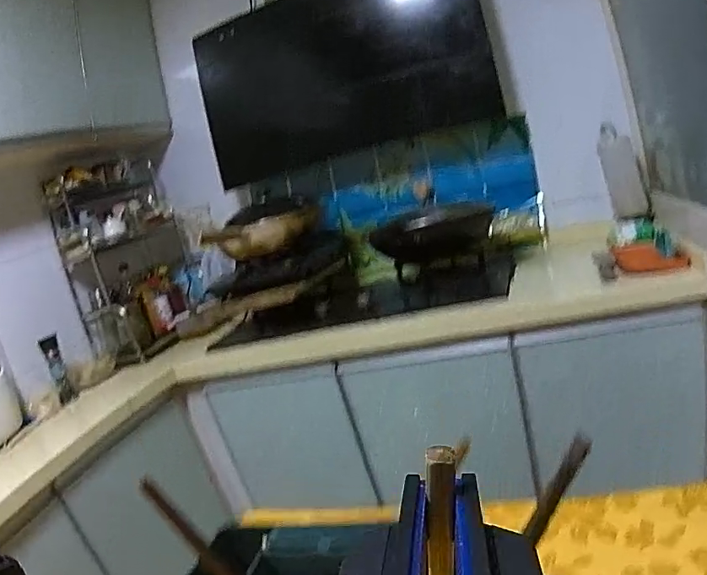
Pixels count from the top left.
[request] The point at column 41, row 147 nearer to the lens than the point at column 535, row 327?
[reply] nope
[request] Determine whether the point at column 429, row 183 is located at a distance greater than 0.5 m from the camera.
[reply] yep
[request] How far off is the point at column 84, row 29 from the point at column 429, row 183?
[reply] 1.19 m
[request] At what distance from the camera does the point at column 84, row 29 appear?
[reply] 1.32 m
